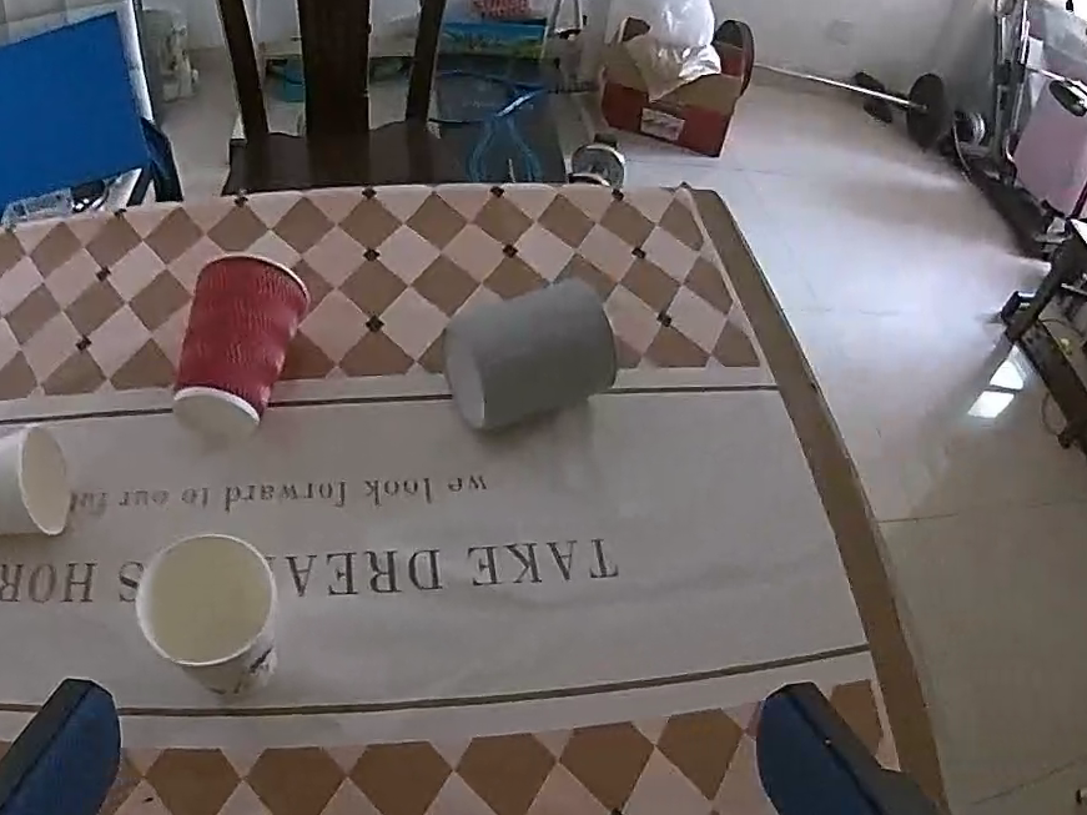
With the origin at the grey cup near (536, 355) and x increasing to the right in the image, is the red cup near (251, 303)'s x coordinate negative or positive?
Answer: Negative.
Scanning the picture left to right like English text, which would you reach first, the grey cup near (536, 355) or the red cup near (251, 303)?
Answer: The red cup.
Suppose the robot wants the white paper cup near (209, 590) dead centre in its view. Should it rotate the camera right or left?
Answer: Left.
